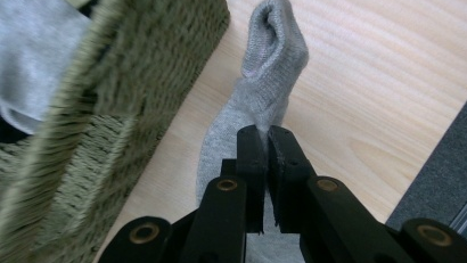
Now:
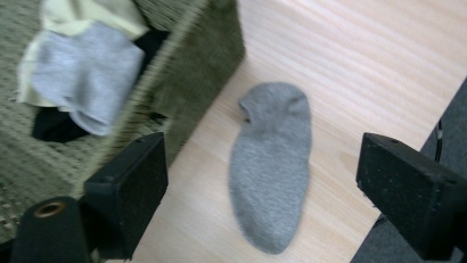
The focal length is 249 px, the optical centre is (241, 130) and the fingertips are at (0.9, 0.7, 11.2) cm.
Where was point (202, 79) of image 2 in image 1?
[173, 59]
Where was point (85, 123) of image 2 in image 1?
[23, 124]
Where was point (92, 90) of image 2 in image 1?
[28, 79]
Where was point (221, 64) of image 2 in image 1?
[199, 37]
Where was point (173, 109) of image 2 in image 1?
[134, 106]
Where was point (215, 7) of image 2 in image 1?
out of view
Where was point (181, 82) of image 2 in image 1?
[139, 69]
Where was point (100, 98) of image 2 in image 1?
[40, 90]
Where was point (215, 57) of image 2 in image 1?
[190, 28]
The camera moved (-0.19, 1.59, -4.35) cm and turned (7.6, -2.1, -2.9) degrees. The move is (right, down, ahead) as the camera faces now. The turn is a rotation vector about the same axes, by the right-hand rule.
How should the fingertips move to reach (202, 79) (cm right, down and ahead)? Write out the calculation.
Match in image 1: (173, 59)
Lens distortion: small
Without the rotation = (173, 59) rotated by (-7.6, 2.1, 2.9) degrees = (187, 91)
Parallax in x = 187 − 202 = -15 px
Pixels from centre = 187 − 241 = -54 px
Depth = (focal length × move right − pixels from centre × move ahead) / parallax = (249 × (-0.19) − (-54) × (-4.35)) / (-15) = (-47.31 − 234.9) / (-15) = -282.21 / (-15) = 18.8 cm
Right of the camera = (x − centre x) × depth / focal length = (202 − 241) × 18.8 / 249 = -2.9 cm
Down from the camera = (y − centre y) × depth / focal length = (79 − 130) × 18.8 / 249 = -3.9 cm
Offset = (right, down, depth) − fingertips = (-2.9, -3.9, 18.8) − (0.9, 0.7, 11.2) = (-3.8, -4.6, 7.6) cm
Is that point where the fingertips would close? no
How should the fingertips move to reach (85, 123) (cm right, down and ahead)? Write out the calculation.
Match in image 1: (23, 124)
Lens distortion: small
Without the rotation = (23, 124) rotated by (-7.6, 2.1, 2.9) degrees = (38, 146)
Parallax in x = 38 − 85 = -47 px
Pixels from centre = 38 − 241 = -203 px
Depth = (focal length × move right − pixels from centre × move ahead) / parallax = (249 × (-0.19) − (-203) × (-4.35)) / (-47) = (-47.31 − 883.05) / (-47) = -930.36 / (-47) = 19.8 cm
Right of the camera = (x − centre x) × depth / focal length = (85 − 241) × 19.8 / 249 = -12.4 cm
Down from the camera = (y − centre y) × depth / focal length = (123 − 130) × 19.8 / 249 = -0.6 cm
Offset = (right, down, depth) − fingertips = (-12.4, -0.6, 19.8) − (0.9, 0.7, 11.2) = (-13.3, -1.3, 8.6) cm
Is that point where the fingertips would close? no
